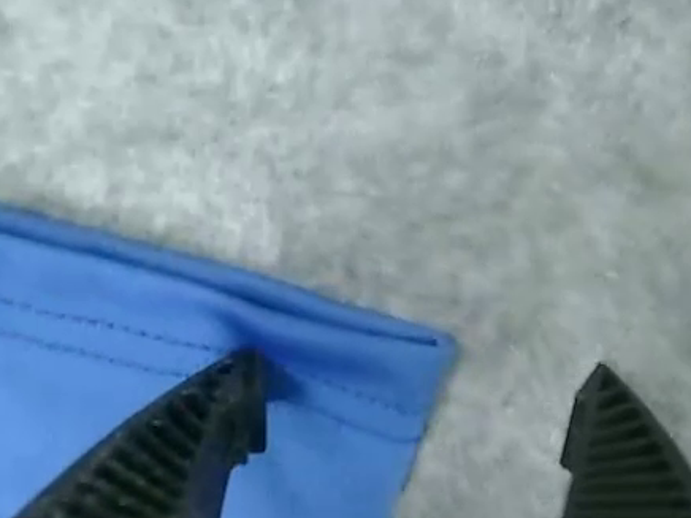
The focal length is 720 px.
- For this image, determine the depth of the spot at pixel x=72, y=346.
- Around 120 millimetres
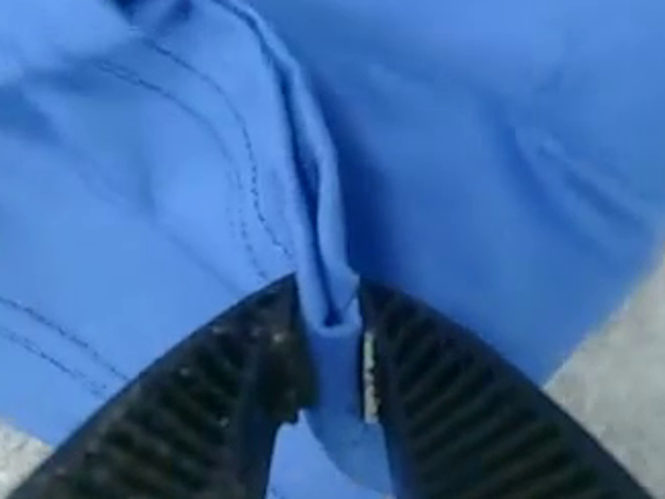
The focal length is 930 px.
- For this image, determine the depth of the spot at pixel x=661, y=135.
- Around 164 millimetres
